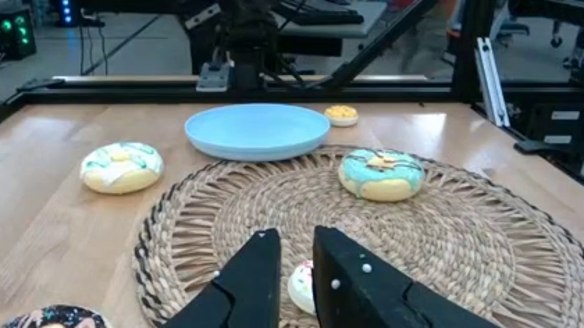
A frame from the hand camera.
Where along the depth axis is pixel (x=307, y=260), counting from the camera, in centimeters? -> Approx. 35.3 cm.
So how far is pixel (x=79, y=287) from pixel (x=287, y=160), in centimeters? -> Approx. 27.5 cm.
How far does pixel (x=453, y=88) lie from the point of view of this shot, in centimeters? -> Approx. 76.5 cm.
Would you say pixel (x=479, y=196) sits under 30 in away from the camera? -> Yes.
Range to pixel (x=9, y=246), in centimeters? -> Approx. 36.1 cm.
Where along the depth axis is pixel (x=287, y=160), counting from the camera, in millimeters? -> Approx. 531 mm.
